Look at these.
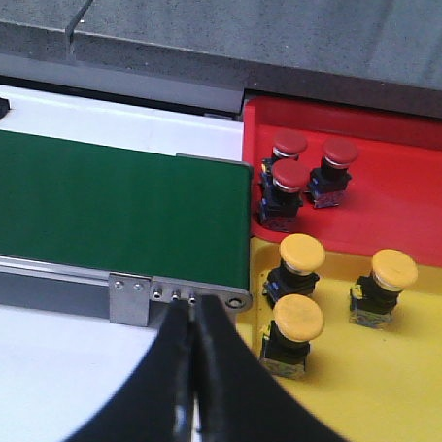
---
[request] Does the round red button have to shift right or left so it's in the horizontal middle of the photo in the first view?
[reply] Left
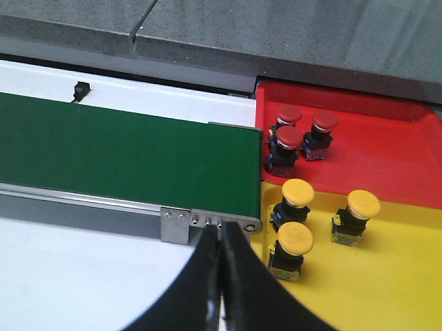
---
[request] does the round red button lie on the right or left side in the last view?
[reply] Right
